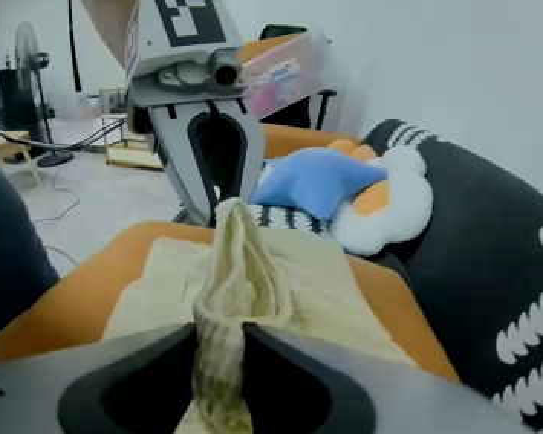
Okay, the spot at pixel <129, 155> versus the spot at pixel <156, 107>: which one's closer to the camera? Use a full sentence.
Of the spot at pixel <129, 155> and the spot at pixel <156, 107>, nearest the camera position is the spot at pixel <156, 107>.
Okay, the spot at pixel <54, 297> versus the spot at pixel <280, 207>: which one's closer to the camera? Use a full sentence.
Of the spot at pixel <54, 297> and the spot at pixel <280, 207>, nearest the camera position is the spot at pixel <54, 297>.
Okay, the spot at pixel <257, 71> versus the spot at pixel <294, 168>: which one's closer to the camera? Use a full sentence.
Of the spot at pixel <257, 71> and the spot at pixel <294, 168>, nearest the camera position is the spot at pixel <294, 168>.
depth from camera for the spot at pixel <95, 280>
Give it in centimeters. Use a full sentence.
The range from the camera to the spot at pixel <95, 280> is 23.0 centimetres.
For the log: distance between the spot at pixel <257, 71> and the spot at pixel <54, 297>, in centimeters? Use a full sentence.
As the crow flies, the spot at pixel <257, 71> to the spot at pixel <54, 297> is 128.7 centimetres.
